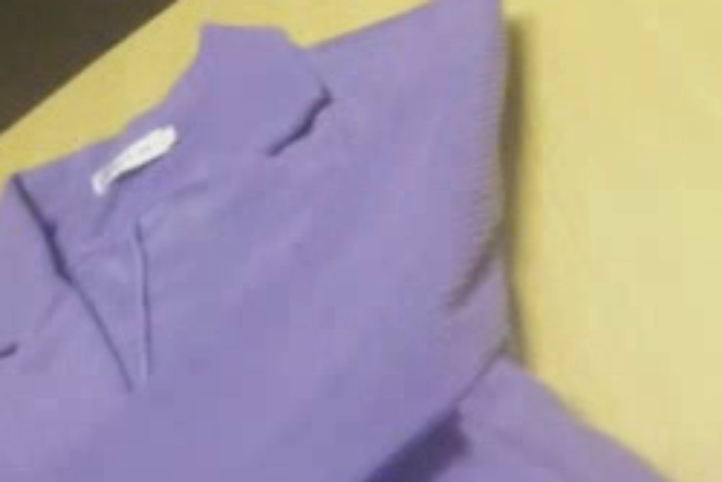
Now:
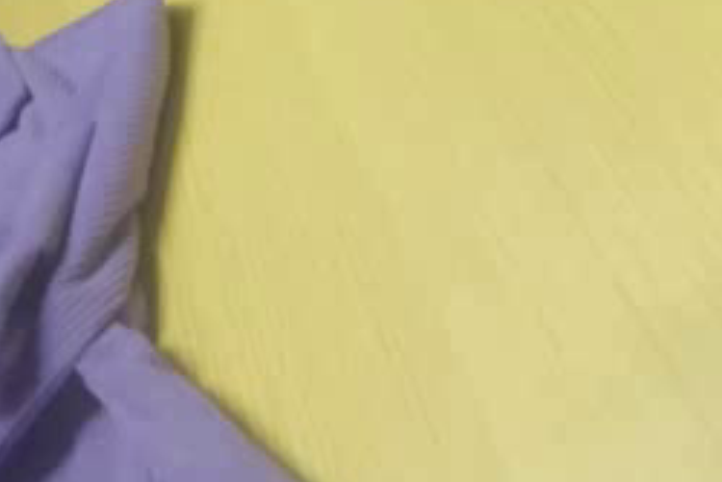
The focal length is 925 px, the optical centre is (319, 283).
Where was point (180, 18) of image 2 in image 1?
[517, 29]
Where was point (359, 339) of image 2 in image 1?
out of view
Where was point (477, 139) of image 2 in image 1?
out of view
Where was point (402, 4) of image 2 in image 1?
out of view
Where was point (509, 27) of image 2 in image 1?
out of view
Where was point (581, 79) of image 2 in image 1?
out of view
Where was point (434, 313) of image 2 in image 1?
out of view
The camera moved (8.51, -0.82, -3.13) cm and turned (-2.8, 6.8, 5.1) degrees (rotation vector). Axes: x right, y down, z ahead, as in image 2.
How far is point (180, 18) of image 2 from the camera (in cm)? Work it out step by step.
In image 1: (517, 29)
Lens distortion: too large to triangulate
Depth by eye ~ 39.7 cm
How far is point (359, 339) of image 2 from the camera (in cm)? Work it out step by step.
In image 1: out of view, so can't triangulate
Depth by eye ~ 25.7 cm
